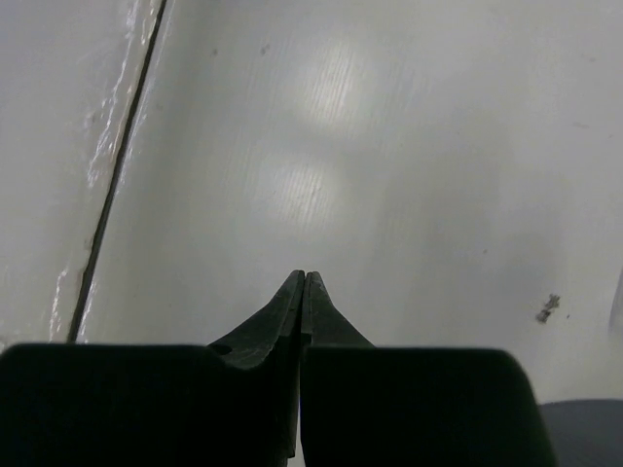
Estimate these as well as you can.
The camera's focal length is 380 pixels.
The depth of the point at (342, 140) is 32 centimeters.
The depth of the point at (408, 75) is 33 centimeters.
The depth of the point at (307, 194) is 31 centimeters.
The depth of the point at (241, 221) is 31 centimeters.
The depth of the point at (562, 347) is 35 centimeters.
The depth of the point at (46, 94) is 28 centimeters.
